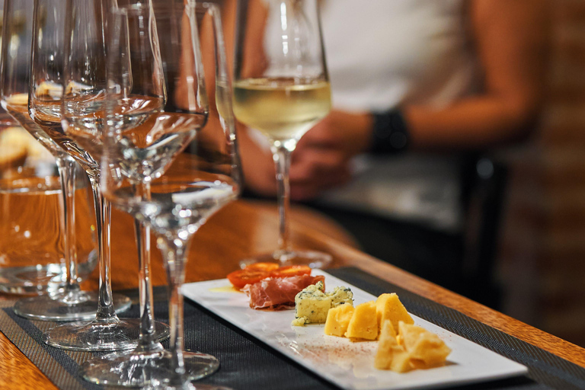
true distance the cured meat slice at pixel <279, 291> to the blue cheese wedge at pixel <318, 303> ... 42 millimeters.
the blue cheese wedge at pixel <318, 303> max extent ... 36 millimeters.
